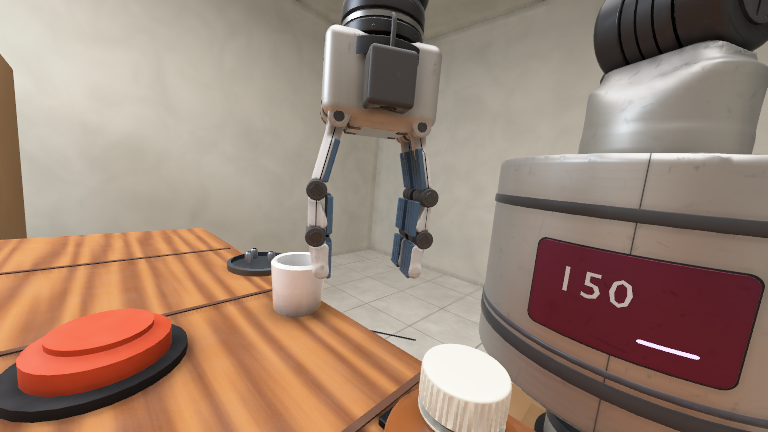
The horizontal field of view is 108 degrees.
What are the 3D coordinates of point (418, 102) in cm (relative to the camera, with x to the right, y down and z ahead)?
(2.5, -8.3, 20.5)

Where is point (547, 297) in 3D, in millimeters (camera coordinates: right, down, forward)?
(166, 83, 284)

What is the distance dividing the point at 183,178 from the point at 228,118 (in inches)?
25.39

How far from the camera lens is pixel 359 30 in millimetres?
190

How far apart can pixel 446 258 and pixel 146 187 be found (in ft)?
9.348

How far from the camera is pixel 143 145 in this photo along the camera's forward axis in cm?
210.4

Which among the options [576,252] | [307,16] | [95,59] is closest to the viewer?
[576,252]

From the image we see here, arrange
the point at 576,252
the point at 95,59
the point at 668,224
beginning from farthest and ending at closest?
the point at 95,59 → the point at 576,252 → the point at 668,224

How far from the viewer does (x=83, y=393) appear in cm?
24.2

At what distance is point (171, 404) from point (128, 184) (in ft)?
8.298

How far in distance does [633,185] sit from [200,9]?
3.063 meters

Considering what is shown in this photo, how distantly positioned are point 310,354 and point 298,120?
3.004 meters

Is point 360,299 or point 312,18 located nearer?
point 360,299

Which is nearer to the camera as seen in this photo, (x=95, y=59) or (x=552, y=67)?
(x=95, y=59)

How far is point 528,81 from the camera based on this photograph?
2.570 m

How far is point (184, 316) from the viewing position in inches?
15.53

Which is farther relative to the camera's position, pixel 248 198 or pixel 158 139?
pixel 248 198

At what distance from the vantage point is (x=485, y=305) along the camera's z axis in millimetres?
394

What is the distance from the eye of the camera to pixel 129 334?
277 millimetres

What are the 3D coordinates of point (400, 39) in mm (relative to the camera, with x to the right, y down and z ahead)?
(11, -118, 188)

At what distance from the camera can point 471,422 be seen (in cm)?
11.2

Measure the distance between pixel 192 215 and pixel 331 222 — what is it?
2720 millimetres

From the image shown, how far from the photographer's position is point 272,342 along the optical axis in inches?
13.88
